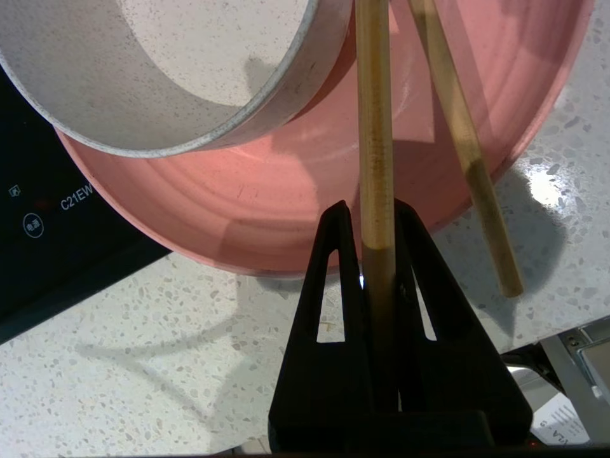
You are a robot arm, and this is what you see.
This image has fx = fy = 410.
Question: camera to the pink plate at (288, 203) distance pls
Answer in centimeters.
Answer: 17

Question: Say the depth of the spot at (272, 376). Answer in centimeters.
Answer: 20

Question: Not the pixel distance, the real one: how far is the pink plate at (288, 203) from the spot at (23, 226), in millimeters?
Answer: 143

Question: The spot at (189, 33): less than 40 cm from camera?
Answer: Yep.

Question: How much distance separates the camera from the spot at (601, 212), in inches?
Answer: 6

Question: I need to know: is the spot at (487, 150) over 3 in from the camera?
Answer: Yep.

